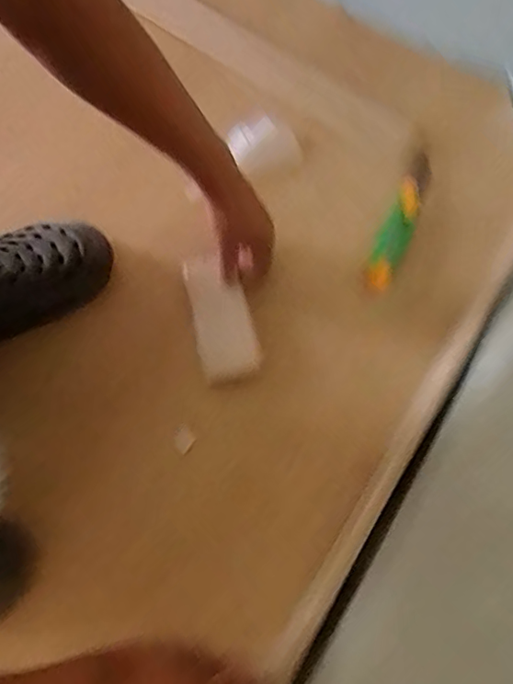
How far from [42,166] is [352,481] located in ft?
1.970

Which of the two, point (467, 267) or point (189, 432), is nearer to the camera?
point (189, 432)

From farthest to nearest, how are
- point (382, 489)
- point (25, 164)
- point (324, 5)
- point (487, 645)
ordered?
point (324, 5), point (25, 164), point (487, 645), point (382, 489)

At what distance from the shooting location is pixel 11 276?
0.596 meters

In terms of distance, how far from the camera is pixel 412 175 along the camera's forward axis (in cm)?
71.7

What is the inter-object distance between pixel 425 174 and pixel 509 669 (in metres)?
0.633

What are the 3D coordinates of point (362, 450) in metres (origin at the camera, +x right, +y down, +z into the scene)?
(0.127, 0.129, 0.623)

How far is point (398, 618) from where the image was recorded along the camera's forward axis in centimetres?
72.5

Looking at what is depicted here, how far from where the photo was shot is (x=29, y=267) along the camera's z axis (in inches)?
23.80

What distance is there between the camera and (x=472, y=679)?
659mm

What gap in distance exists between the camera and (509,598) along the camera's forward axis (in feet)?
2.100

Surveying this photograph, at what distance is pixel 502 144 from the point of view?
75.5cm

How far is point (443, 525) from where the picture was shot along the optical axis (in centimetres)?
70.0

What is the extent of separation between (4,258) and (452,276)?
624 millimetres

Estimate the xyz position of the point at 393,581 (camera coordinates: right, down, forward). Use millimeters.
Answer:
(194, 337, 736)

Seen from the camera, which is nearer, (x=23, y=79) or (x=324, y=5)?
(x=23, y=79)

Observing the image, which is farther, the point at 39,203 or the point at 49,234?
the point at 39,203

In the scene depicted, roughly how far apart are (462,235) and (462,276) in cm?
6.2

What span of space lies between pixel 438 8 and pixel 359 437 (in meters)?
0.789

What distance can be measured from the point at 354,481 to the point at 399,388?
4.96 inches

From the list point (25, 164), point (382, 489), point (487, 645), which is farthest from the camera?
point (25, 164)

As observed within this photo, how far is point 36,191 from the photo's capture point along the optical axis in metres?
0.749

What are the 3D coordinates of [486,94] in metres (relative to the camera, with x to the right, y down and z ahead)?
(0.341, -0.367, 0.774)
